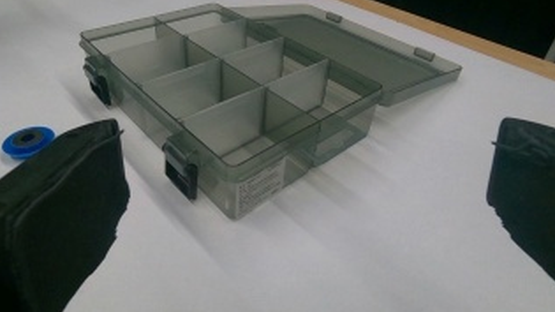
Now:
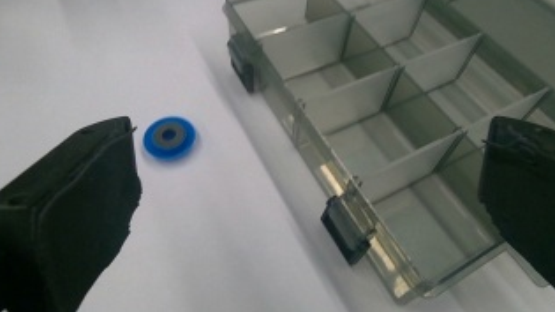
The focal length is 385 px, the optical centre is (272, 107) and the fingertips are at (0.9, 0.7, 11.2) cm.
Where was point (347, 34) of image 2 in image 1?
[186, 52]
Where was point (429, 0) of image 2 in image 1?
[249, 28]
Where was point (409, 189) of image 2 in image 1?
[243, 148]
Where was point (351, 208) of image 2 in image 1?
[176, 144]
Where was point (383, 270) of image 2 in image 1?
[214, 193]
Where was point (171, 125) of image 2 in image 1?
[30, 131]
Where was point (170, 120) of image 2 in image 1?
[29, 129]
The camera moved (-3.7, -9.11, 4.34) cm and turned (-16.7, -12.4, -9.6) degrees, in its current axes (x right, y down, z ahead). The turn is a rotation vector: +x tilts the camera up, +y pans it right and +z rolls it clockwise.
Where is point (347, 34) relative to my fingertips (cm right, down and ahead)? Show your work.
Match in image 1: (186, 52)
Lens distortion: small
Corrected for the turn = (186, 52) rotated by (16.7, 12.4, 9.6) degrees = (288, -76)
Shift in y = -76 - 34 = -110 px
Pixels from centre = -76 - 107 = -183 px
Depth = (focal length * move down - pixels from centre * move ahead) / shift = (385 * (-9.11) - (-183) * 4.34) / (-110) = (-3507.35 - (-794.22)) / (-110) = -2713.13 / (-110) = 24.7 cm
Right of the camera = (x - centre x) * depth / focal length = (347 - 272) * 24.7 / 385 = 4.8 cm
Down from the camera = (y - centre y) * depth / focal length = (34 - 107) * 24.7 / 385 = -4.7 cm
From the fingertips = (right, down, depth) - fingertips = (4.8, -4.7, 24.7) - (0.9, 0.7, 11.2) = (3.9, -5.4, 13.5) cm
Between the fingers? no
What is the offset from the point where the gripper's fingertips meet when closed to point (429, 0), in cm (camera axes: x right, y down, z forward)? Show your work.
Match in image 1: (249, 28)
Lens distortion: small
Corrected for the turn = (249, 28) rotated by (16.7, 12.4, 9.6) degrees = (361, -98)
Shift in y = -98 - 0 = -98 px
Pixels from centre = -98 - 107 = -205 px
Depth = (focal length * move down - pixels from centre * move ahead) / shift = (385 * (-9.11) - (-205) * 4.34) / (-98) = (-3507.35 - (-889.7)) / (-98) = -2617.65 / (-98) = 26.7 cm
Right of the camera = (x - centre x) * depth / focal length = (429 - 272) * 26.7 / 385 = 10.9 cm
Down from the camera = (y - centre y) * depth / focal length = (0 - 107) * 26.7 / 385 = -7.4 cm
From the fingertips = (right, down, depth) - fingertips = (10.9, -7.4, 26.7) - (0.9, 0.7, 11.2) = (10.0, -8.1, 15.5) cm
Between the fingers? no
